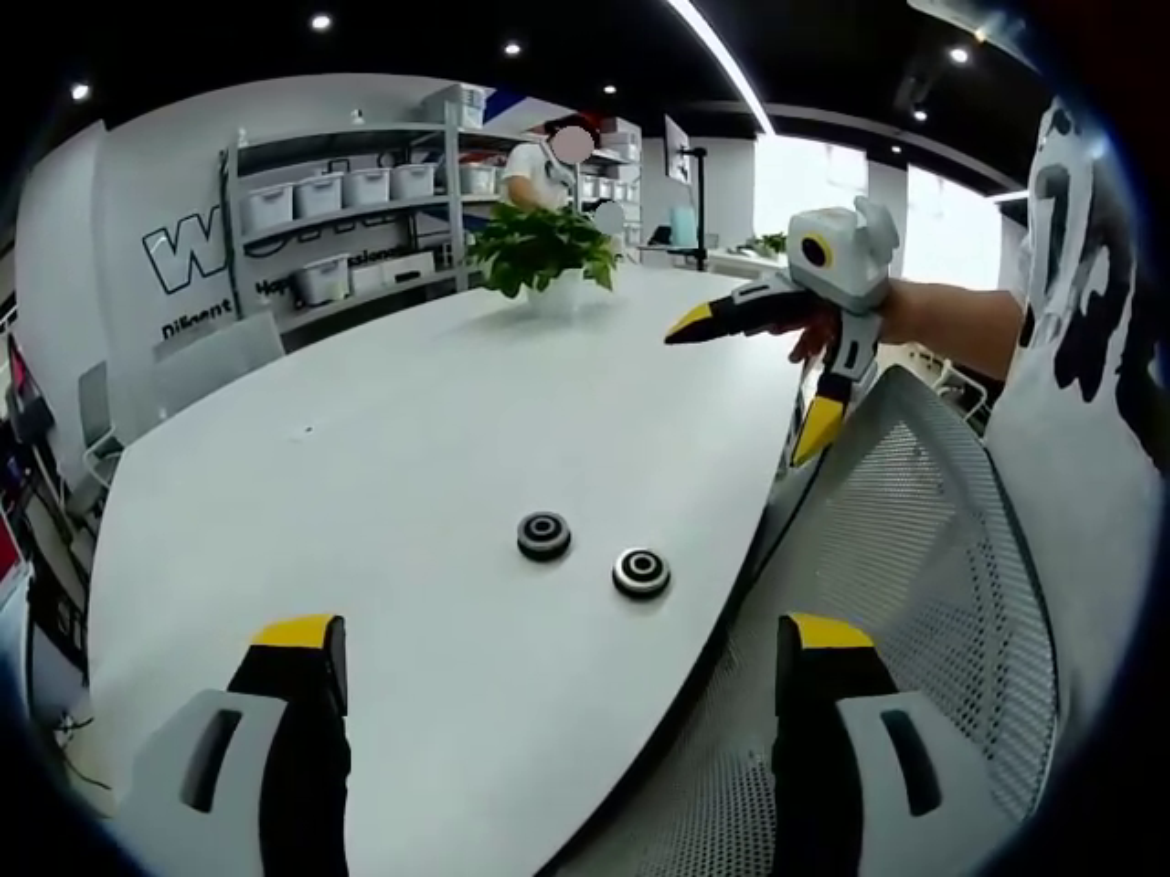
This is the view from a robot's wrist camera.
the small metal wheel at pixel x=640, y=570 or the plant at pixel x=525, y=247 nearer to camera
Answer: the small metal wheel
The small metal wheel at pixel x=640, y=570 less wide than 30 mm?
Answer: no
